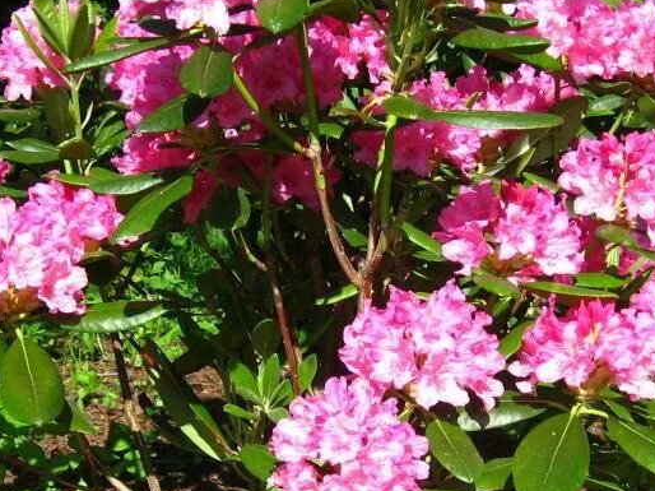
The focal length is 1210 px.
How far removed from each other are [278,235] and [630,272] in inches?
25.2

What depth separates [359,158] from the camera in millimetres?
1910

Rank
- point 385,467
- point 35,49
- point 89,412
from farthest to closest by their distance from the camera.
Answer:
point 89,412 > point 35,49 > point 385,467

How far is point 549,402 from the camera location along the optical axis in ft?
5.88

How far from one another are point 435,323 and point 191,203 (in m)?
0.47

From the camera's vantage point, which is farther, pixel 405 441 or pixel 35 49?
pixel 35 49

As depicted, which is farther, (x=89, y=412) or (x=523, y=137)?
(x=89, y=412)

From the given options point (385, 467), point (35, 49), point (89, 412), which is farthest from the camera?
point (89, 412)

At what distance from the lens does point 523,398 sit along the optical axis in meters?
1.80

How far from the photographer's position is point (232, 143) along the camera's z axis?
1.85 m

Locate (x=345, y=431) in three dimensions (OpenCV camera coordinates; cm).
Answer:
(2, 25, 161)

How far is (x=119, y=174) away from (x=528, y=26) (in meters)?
0.66

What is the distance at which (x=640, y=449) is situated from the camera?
65.0 inches

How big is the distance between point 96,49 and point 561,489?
3.57 ft

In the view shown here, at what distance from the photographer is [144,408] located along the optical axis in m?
3.01

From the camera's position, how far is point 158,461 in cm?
306

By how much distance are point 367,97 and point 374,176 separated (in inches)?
4.9

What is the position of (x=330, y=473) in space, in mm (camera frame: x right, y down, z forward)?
(4, 319, 1682)

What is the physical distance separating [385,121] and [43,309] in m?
0.67

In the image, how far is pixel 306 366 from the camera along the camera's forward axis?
1870 millimetres

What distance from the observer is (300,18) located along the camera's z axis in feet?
5.03

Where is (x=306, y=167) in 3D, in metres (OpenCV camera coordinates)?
(-0.03, -0.12, 1.96)

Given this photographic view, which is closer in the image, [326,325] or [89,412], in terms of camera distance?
[326,325]
